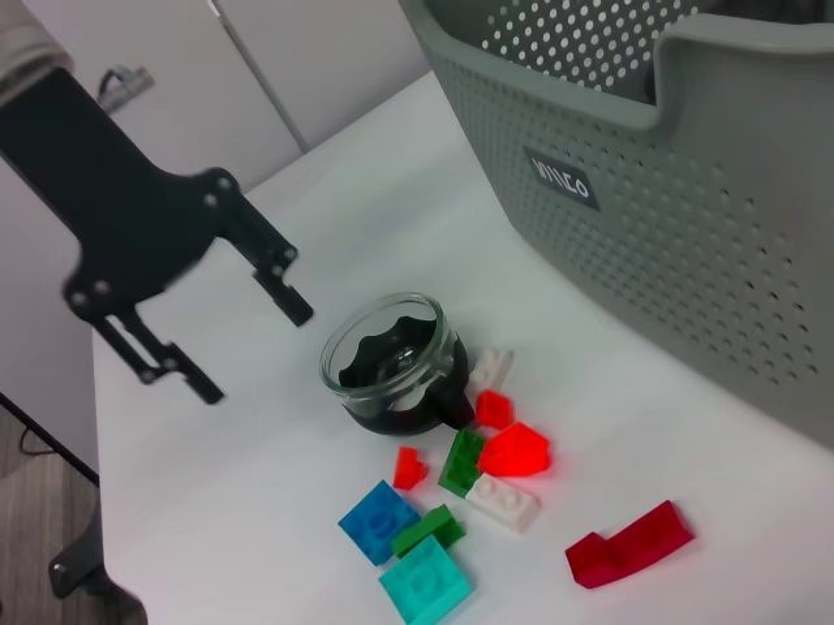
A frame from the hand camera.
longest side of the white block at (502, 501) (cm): 3.3
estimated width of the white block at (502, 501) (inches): 0.7
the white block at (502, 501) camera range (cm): 36.6
